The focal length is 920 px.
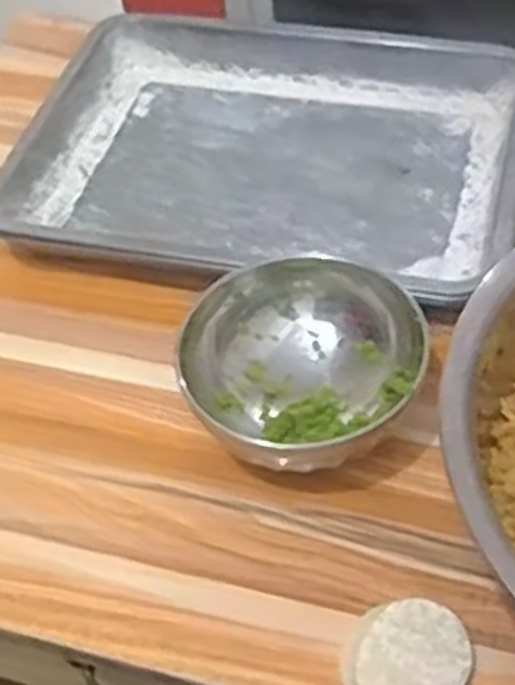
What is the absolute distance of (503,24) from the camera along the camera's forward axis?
1.19m

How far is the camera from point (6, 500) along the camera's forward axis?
0.60 metres

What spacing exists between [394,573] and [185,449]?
0.16 m

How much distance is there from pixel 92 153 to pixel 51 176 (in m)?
0.06

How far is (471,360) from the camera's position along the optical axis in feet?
1.59

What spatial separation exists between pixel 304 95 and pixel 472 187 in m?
0.19

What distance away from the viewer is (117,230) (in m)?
0.73

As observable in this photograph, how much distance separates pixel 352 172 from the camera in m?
0.77

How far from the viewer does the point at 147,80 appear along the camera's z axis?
0.88 metres

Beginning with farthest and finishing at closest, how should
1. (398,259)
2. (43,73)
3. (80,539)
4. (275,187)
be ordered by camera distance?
(43,73)
(275,187)
(398,259)
(80,539)

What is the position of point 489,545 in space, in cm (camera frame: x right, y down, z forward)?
(10.7, 9.4, 41.2)

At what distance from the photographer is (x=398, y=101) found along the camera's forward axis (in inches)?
32.16

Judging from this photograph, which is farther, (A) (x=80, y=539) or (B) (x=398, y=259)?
(B) (x=398, y=259)

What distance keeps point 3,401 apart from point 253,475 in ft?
0.62

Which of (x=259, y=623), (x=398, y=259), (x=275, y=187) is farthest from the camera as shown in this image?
(x=275, y=187)

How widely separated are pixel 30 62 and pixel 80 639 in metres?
0.60

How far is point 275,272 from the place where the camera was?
1.901 ft

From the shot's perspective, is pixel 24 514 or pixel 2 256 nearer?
pixel 24 514

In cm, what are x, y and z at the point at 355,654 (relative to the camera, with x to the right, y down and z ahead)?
(5.4, 17.3, 49.4)

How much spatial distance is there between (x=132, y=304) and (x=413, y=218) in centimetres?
22.7

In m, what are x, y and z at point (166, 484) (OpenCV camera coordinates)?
(-0.058, 0.091, 0.591)

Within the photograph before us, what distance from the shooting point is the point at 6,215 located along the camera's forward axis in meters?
0.73
